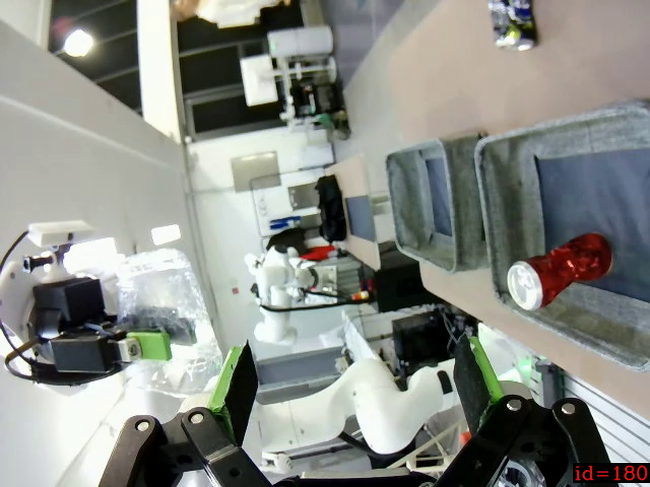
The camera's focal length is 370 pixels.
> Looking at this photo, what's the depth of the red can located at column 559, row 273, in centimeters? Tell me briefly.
31.3 cm from the camera.
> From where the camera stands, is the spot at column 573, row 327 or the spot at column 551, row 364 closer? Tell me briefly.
The spot at column 573, row 327 is closer to the camera.
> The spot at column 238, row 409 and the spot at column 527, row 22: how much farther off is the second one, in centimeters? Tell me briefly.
The spot at column 527, row 22 is farther by 22.8 cm.
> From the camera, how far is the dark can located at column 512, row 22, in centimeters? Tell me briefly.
Maybe 34.6 cm.
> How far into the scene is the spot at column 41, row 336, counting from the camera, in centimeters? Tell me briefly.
Around 28.3 cm.
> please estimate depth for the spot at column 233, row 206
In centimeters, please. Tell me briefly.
Approximately 560.6 cm.
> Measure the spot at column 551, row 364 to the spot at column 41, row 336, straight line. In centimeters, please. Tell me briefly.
Somewhere around 80.5 cm.
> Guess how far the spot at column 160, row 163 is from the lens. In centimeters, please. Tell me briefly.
Somewhere near 442.3 cm.
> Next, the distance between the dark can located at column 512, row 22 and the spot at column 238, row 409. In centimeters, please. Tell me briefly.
It's about 47.7 cm.
